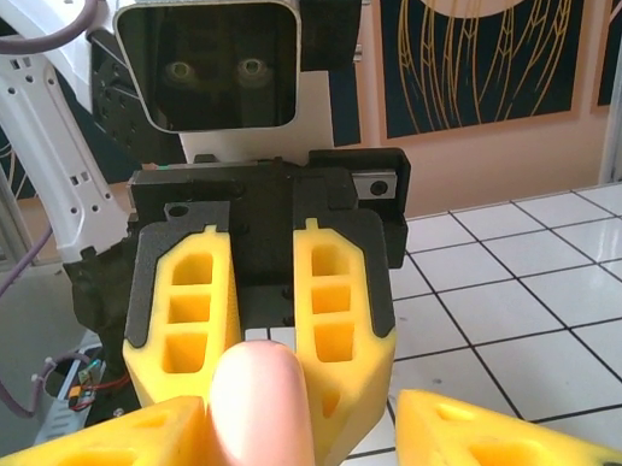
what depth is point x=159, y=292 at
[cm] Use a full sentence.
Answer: From the viewpoint of this photo, point x=159, y=292 is 12.3 cm away.
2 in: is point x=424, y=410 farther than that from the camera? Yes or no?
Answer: yes
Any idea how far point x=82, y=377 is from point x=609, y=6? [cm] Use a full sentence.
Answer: Point x=82, y=377 and point x=609, y=6 are 87.8 cm apart.
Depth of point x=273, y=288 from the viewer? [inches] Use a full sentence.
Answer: Measured from the camera, point x=273, y=288 is 6.8 in away.
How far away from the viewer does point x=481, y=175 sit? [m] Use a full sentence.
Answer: The camera is separated from point x=481, y=175 by 0.817 m.
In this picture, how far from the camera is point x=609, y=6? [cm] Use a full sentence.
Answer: Point x=609, y=6 is at a depth of 73.5 cm.
